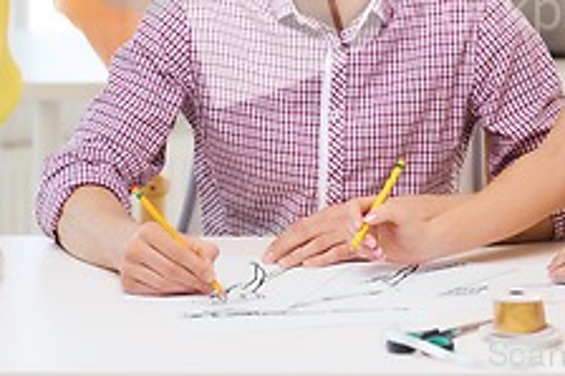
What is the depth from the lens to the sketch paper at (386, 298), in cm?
279.5
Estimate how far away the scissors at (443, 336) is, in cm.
261.7
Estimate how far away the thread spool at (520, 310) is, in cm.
263.1
